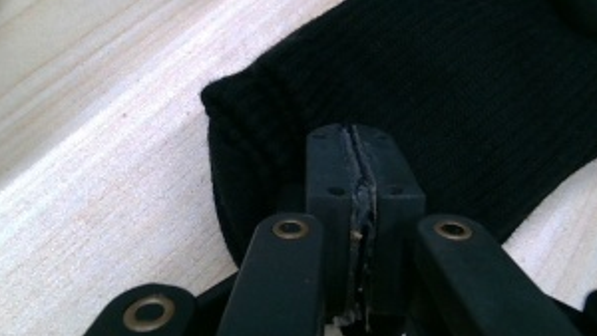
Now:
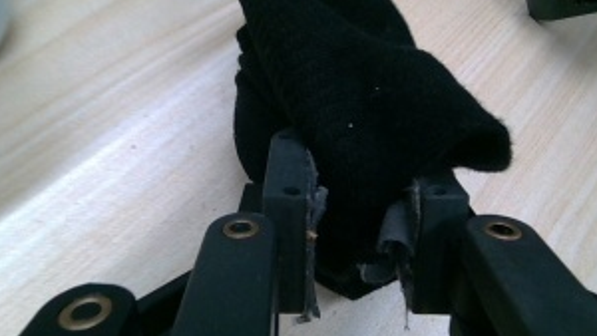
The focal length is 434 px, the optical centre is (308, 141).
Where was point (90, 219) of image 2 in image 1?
[80, 197]
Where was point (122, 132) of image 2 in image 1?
[112, 99]
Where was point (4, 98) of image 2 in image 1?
out of view
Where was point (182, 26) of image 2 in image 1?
out of view
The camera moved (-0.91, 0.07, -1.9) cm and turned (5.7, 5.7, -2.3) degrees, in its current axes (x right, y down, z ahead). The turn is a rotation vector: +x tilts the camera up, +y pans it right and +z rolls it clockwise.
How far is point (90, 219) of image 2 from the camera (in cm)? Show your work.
Match in image 1: (80, 197)
Lens distortion: small
With the camera's turn undone = (80, 197) rotated by (-5.7, -5.7, 2.3) degrees = (14, 236)
Disparity in x = 14 - 90 = -76 px
Pixels from centre = 14 - 308 = -294 px
Depth = (focal length * move right - pixels from centre * move ahead) / disparity = (434 * (-0.91) - (-294) * (-1.9)) / (-76) = (-394.94 - 558.6) / (-76) = -953.54 / (-76) = 12.5 cm
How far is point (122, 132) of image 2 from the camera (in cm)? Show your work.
Match in image 1: (112, 99)
Lens distortion: small
With the camera's turn undone = (112, 99) rotated by (-5.7, -5.7, 2.3) degrees = (60, 132)
Disparity in x = 60 - 122 = -62 px
Pixels from centre = 60 - 308 = -248 px
Depth = (focal length * move right - pixels from centre * move ahead) / disparity = (434 * (-0.91) - (-248) * (-1.9)) / (-62) = (-394.94 - 471.2) / (-62) = -866.14 / (-62) = 14.0 cm
